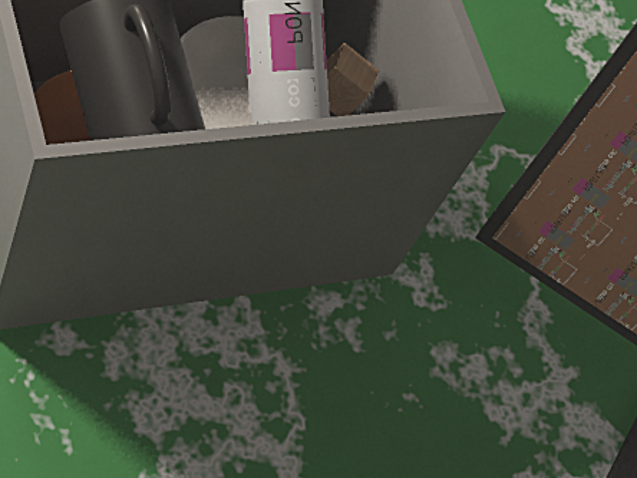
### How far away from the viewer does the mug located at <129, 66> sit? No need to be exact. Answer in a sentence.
The camera is separated from the mug located at <129, 66> by 39in.

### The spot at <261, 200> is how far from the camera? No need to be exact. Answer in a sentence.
Measured from the camera, the spot at <261, 200> is 41in away.

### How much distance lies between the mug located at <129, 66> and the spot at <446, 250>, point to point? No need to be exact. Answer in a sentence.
Between the mug located at <129, 66> and the spot at <446, 250>, the distance is 13in.

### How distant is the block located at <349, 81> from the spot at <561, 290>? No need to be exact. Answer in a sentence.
The segment joining the spot at <561, 290> and the block located at <349, 81> has a length of 8in.

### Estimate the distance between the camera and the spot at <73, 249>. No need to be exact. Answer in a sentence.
The spot at <73, 249> has a depth from the camera of 40in.

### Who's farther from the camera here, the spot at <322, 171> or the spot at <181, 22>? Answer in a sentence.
Of the spot at <322, 171> and the spot at <181, 22>, the one farther from the camera is the spot at <181, 22>.

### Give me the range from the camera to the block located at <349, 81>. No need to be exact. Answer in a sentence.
Relative to the camera, the block located at <349, 81> sits at a depth of 44in.

